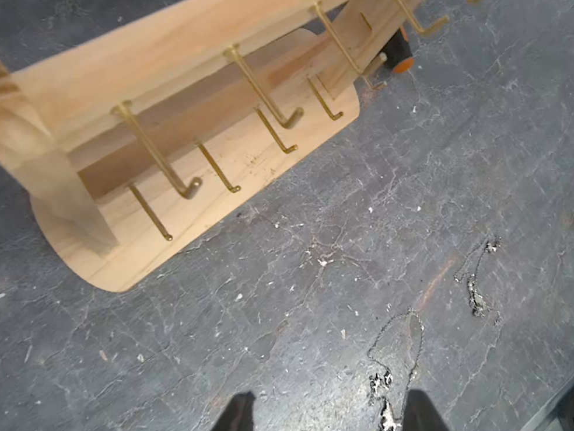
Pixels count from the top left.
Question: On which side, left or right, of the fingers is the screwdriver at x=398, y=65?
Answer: Right, that's it.

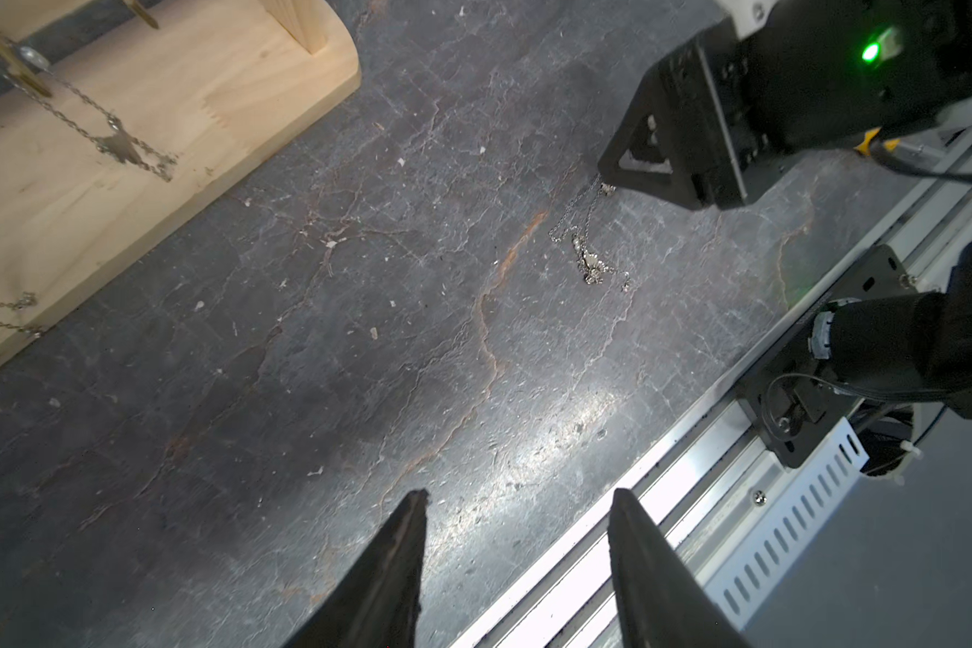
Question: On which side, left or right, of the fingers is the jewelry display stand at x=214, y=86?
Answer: Left, that's it.

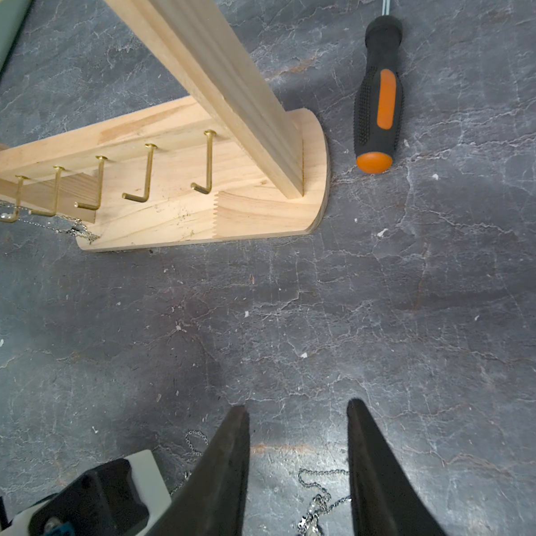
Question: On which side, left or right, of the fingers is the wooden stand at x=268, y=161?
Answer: Left, that's it.

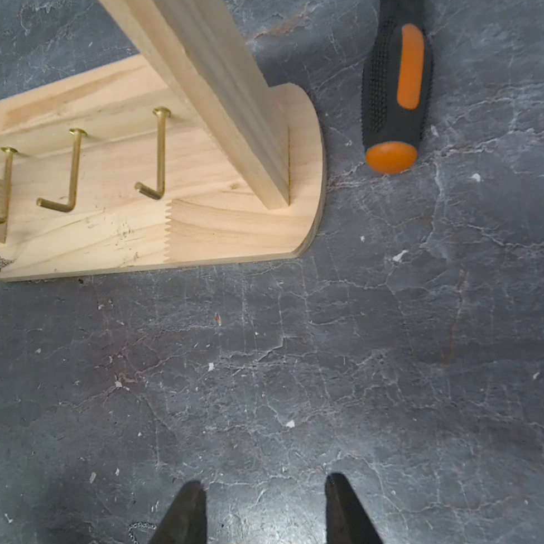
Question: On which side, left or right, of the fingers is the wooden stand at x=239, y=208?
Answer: Left, that's it.

